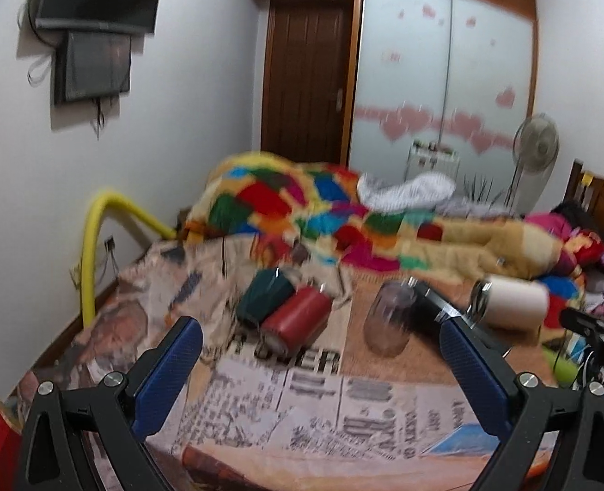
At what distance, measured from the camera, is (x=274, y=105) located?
266.7 cm

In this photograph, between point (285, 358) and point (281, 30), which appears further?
point (281, 30)

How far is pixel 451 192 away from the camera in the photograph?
1041 millimetres

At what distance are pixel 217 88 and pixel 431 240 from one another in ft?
6.464

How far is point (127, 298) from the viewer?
52.8cm

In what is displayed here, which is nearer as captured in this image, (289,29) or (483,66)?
(483,66)

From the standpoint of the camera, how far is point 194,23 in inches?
53.57

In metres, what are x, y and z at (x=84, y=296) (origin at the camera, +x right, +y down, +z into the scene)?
(-0.920, 0.217, 0.927)

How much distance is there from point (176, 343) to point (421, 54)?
92.52 inches

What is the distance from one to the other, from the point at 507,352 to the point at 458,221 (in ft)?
2.024

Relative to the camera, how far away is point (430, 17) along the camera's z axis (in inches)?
58.24

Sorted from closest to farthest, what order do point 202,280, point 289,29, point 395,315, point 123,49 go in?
1. point 395,315
2. point 202,280
3. point 123,49
4. point 289,29

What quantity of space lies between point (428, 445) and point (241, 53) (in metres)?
2.838

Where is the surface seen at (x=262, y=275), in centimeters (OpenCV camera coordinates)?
(-6.0, 4.6, 42.9)

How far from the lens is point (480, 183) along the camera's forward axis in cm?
197.4

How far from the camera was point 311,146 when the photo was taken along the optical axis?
2793 millimetres

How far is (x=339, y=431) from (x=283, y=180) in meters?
0.835

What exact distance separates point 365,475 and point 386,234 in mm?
726

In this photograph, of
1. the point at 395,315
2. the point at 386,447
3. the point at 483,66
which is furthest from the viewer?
the point at 483,66

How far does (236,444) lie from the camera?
261 mm

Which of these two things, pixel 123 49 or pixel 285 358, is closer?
pixel 285 358

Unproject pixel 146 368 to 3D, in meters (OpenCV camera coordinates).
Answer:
(-0.052, 0.041, 0.078)

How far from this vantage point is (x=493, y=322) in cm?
37.8
